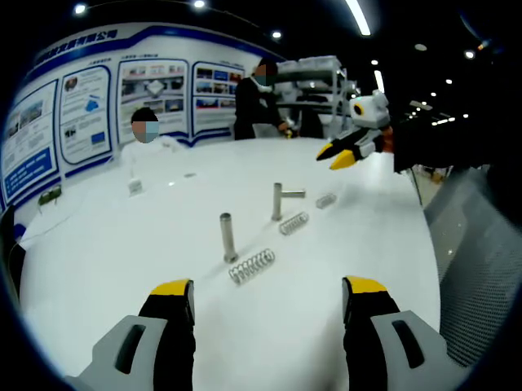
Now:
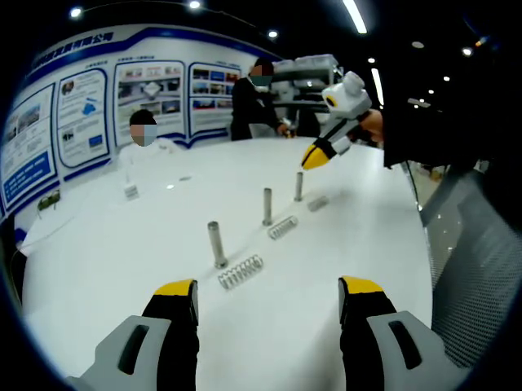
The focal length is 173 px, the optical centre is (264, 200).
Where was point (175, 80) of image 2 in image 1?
[179, 78]
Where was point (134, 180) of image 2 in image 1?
[138, 175]
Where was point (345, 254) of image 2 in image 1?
[355, 249]
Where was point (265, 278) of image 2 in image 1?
[275, 273]
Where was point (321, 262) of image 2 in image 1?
[333, 257]
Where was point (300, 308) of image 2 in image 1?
[315, 302]
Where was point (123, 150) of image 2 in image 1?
[125, 147]
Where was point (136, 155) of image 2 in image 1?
[139, 153]
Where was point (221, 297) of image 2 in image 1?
[231, 291]
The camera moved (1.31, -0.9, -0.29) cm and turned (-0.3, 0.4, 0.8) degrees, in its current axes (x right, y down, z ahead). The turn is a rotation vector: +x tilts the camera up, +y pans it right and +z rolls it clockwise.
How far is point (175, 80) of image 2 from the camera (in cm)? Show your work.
Same point in image 1: (179, 78)
Lens distortion: too large to triangulate
Estimated depth: about 157.6 cm
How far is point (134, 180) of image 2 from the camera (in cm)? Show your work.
Same point in image 1: (138, 175)
Lens distortion: too large to triangulate
Estimated depth: about 48.7 cm
